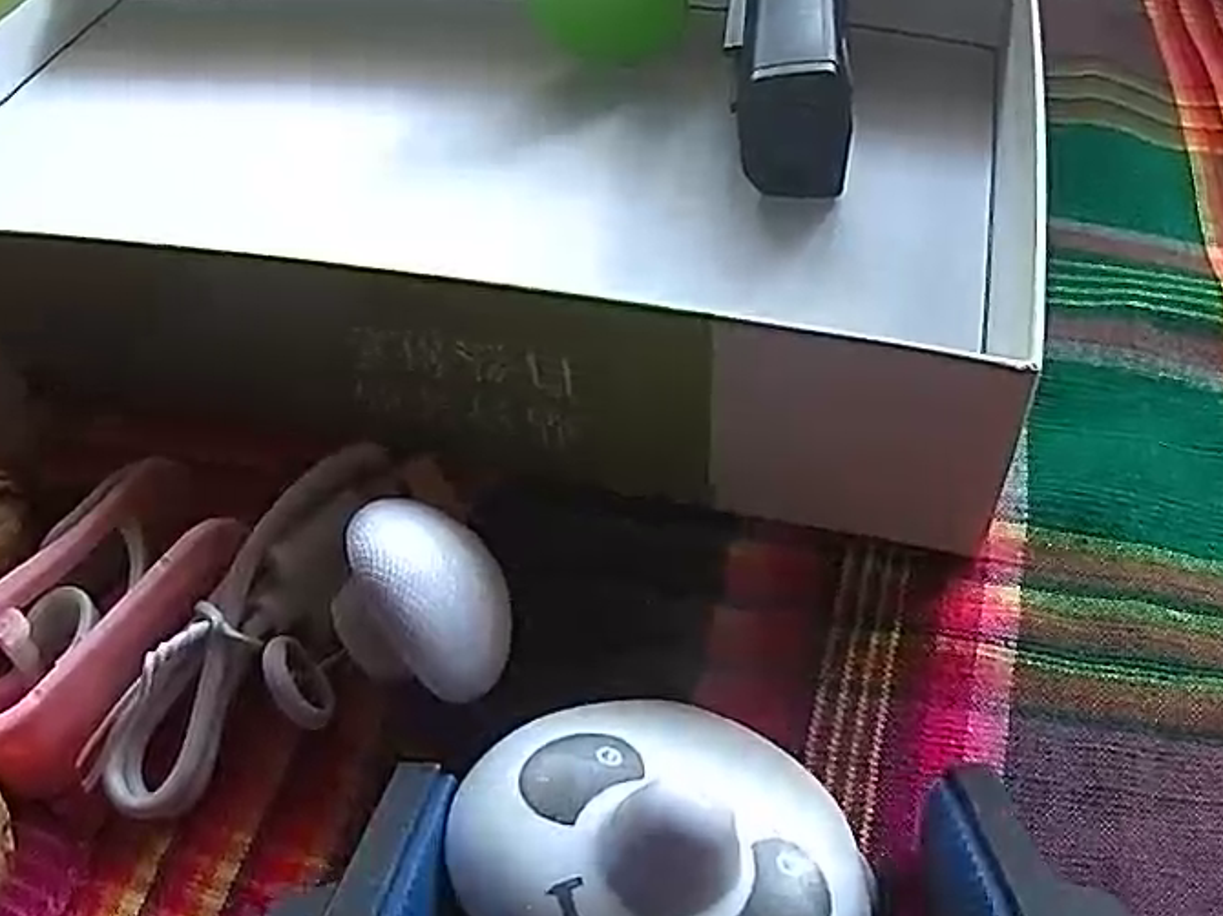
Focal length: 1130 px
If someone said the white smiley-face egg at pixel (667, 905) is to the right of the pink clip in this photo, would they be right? yes
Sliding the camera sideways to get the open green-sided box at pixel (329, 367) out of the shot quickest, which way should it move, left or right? right
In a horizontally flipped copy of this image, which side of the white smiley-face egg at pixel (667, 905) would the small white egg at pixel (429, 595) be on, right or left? right
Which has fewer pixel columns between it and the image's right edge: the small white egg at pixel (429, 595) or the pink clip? the small white egg
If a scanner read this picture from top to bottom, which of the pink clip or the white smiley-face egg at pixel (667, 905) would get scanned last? the white smiley-face egg
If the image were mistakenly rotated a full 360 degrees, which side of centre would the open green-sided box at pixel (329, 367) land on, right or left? left
